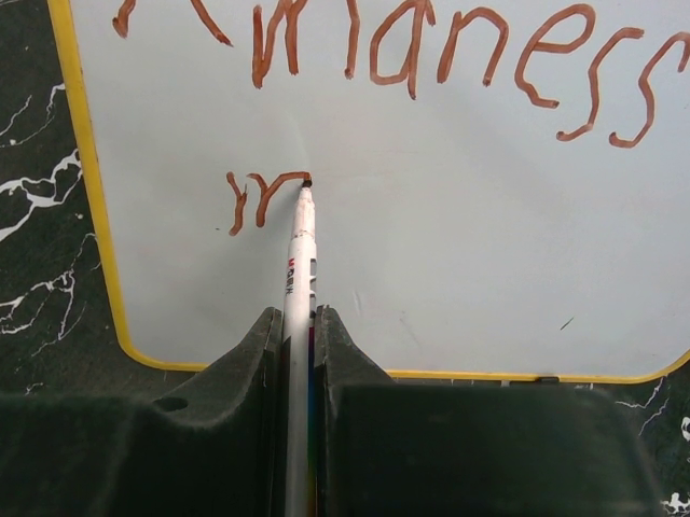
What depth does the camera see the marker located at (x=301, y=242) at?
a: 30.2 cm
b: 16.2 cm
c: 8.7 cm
b
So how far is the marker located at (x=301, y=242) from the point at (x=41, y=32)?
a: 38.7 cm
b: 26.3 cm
b
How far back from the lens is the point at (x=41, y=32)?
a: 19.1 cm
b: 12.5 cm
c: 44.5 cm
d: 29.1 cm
d
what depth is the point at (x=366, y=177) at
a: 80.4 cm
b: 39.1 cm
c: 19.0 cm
c
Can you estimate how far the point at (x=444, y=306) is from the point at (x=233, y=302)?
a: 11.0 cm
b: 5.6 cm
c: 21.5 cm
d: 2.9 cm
a
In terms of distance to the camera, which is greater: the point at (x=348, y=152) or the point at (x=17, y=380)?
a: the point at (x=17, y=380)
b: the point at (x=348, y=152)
a
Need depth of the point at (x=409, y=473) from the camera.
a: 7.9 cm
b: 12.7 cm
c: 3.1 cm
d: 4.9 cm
c
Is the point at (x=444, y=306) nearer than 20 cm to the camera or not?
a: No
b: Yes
a
